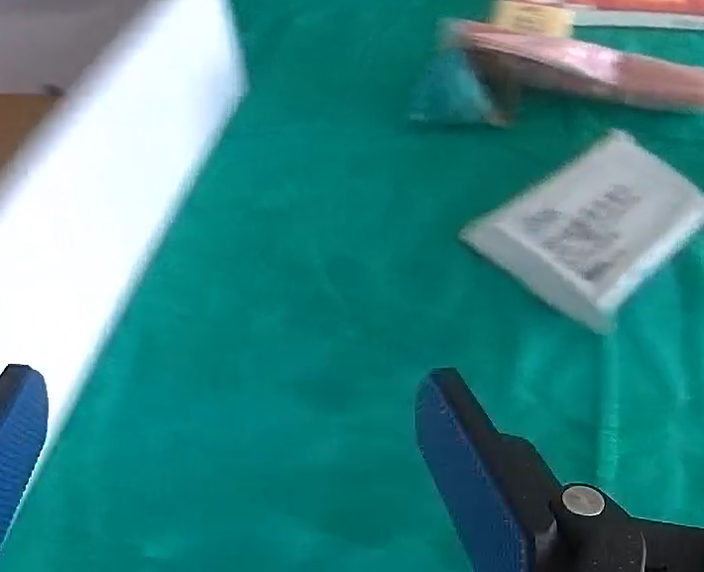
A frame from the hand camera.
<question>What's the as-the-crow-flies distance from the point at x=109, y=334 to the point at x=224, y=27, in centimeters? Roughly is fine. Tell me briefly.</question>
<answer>Looks like 21 centimetres.</answer>
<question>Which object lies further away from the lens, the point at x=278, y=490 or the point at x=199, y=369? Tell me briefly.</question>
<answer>the point at x=199, y=369</answer>
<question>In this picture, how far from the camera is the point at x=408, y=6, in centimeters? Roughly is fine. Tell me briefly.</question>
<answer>42 centimetres.</answer>
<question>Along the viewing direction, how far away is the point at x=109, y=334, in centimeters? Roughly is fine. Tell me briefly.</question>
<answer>Depth: 26 centimetres.</answer>
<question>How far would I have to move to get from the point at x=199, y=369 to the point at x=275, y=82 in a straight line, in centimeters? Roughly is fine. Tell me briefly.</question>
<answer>Just about 21 centimetres.</answer>
